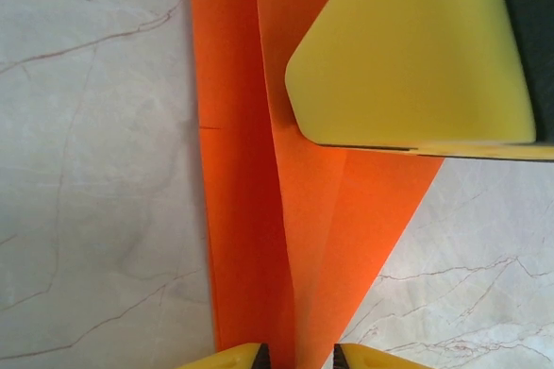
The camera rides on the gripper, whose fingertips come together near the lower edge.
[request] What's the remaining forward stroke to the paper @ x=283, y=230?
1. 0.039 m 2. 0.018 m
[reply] 2. 0.018 m
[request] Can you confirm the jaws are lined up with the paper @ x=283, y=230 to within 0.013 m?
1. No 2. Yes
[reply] 1. No
